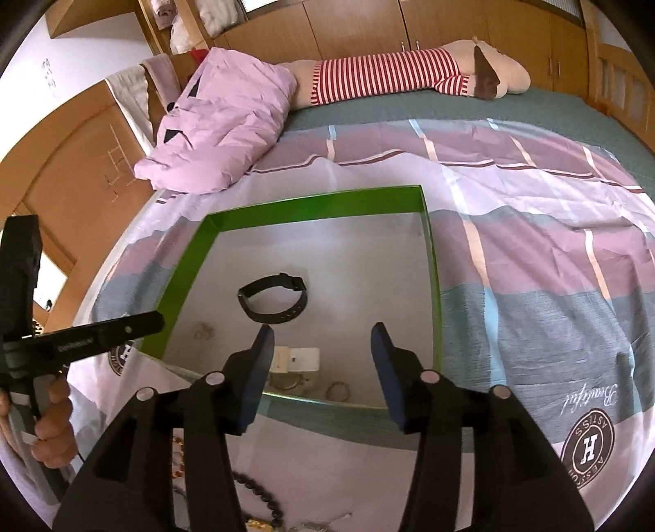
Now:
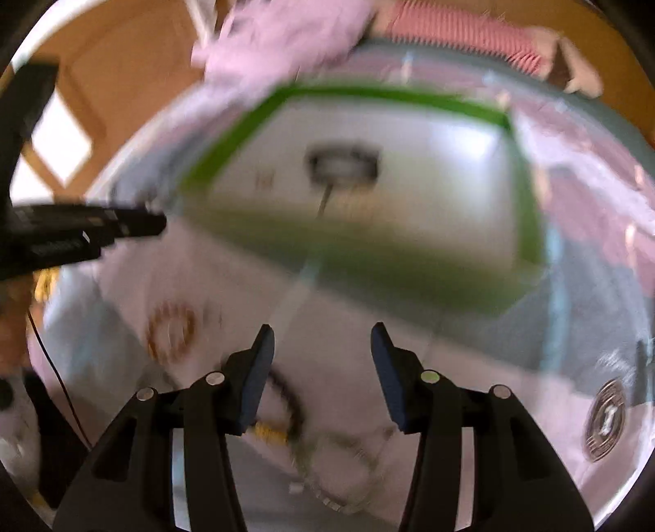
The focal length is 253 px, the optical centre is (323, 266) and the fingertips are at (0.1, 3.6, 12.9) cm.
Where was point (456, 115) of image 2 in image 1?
[372, 206]
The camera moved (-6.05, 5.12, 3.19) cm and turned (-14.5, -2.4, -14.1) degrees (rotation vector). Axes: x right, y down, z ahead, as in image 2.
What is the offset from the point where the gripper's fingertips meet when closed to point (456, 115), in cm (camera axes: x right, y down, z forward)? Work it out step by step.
In image 1: (372, 206)
Lens distortion: too large to triangulate
Estimated depth ≈ 20.8 cm
Right of the camera ≈ 14.3 cm
Down from the camera ≈ -16.3 cm
Offset = (right, down, depth) − fingertips = (14.3, -16.3, 20.8) − (0.1, 3.6, 12.9) = (14.2, -19.9, 7.9) cm
Is that point where the fingertips would close? no
